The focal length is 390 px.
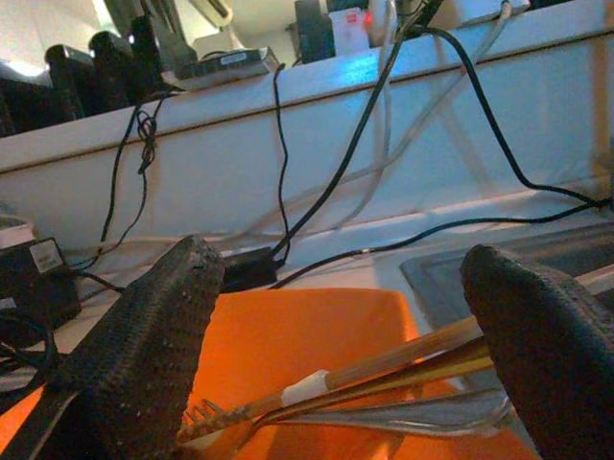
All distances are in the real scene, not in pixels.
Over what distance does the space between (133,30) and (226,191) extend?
0.240 meters

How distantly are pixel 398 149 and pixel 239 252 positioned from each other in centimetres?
23.2

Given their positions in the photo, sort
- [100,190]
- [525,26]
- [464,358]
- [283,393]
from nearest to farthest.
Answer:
[464,358], [283,393], [525,26], [100,190]

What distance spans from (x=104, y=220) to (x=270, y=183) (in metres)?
0.226

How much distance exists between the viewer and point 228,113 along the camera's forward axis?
44.3cm

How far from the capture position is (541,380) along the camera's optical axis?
6.9 centimetres

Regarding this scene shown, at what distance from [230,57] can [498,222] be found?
1.172 ft

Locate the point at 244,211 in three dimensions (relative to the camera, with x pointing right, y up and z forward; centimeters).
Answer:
(-8.3, 2.1, 48.1)

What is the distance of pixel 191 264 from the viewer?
0.276 feet

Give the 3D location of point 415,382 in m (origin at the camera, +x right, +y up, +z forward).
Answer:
(0.037, -0.055, 0.138)

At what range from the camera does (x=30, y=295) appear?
1.414ft

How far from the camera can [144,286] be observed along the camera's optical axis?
0.244ft

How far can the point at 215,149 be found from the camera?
46.2cm

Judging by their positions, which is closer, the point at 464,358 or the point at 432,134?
the point at 464,358

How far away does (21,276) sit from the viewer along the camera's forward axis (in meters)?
0.431

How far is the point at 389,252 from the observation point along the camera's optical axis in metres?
0.471

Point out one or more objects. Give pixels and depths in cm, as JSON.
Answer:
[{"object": "metal fork", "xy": [383, 418], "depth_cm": 13.5}]

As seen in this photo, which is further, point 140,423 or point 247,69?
point 247,69
